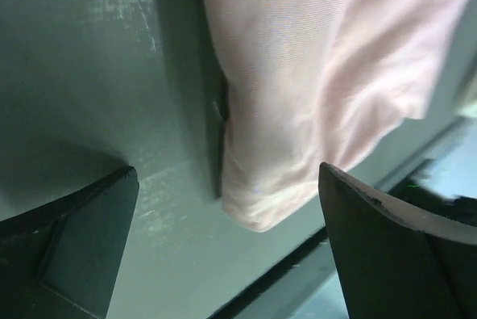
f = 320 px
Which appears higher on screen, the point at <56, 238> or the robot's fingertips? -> the robot's fingertips
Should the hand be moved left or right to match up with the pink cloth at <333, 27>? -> right
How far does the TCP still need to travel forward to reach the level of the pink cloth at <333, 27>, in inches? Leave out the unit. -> 1.5
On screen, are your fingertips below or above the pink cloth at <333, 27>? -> below
